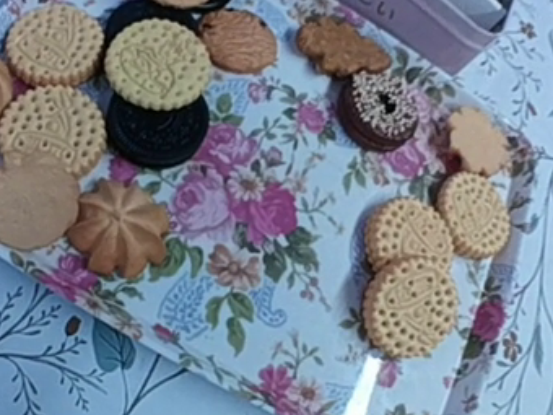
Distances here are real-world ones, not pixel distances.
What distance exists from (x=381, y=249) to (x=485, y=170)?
0.089 metres

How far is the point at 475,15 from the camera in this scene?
1.000 feet

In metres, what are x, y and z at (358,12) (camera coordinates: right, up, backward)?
(0.050, 0.114, -0.310)

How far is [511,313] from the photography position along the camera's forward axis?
29.3 centimetres

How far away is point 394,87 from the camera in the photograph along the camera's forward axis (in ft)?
0.948

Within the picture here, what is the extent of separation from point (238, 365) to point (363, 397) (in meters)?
0.062

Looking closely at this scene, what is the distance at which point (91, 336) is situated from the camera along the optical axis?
21.5 cm

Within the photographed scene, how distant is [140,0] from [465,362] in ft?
0.802

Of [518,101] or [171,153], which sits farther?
[518,101]

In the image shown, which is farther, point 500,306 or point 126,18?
point 500,306

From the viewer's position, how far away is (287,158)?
26.9cm

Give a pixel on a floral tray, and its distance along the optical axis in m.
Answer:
(251,267), 0.245 m

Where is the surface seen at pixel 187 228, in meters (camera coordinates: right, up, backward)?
(-0.039, -0.009, -0.240)

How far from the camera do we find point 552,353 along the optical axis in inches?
11.62

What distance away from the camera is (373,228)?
26.2 centimetres

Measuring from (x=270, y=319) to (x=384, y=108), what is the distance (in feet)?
0.413

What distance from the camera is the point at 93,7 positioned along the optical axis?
263 mm

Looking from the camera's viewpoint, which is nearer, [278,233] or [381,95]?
[278,233]
